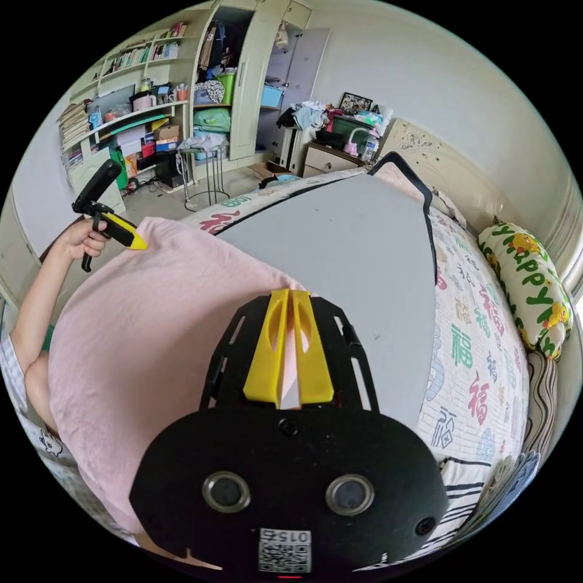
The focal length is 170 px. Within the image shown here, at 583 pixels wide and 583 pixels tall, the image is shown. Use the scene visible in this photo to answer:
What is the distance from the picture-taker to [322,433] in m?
0.042

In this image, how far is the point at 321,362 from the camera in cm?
7.0

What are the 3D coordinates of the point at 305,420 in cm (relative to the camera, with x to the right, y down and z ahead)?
(0.4, 4.1, 4.6)

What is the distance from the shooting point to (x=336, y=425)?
0.143 feet

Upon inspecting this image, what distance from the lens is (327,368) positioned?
2.67 inches

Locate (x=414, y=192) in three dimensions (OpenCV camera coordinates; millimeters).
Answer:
(911, -754, 940)

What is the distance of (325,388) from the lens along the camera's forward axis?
0.060 meters

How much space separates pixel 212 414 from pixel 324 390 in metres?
0.042

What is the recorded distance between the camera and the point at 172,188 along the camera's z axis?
126.4 cm

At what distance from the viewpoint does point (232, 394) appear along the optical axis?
5.8 centimetres

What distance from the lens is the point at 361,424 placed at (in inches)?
1.69

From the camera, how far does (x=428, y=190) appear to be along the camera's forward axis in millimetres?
935

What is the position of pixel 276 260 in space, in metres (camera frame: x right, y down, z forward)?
(-0.025, -0.051, 0.261)
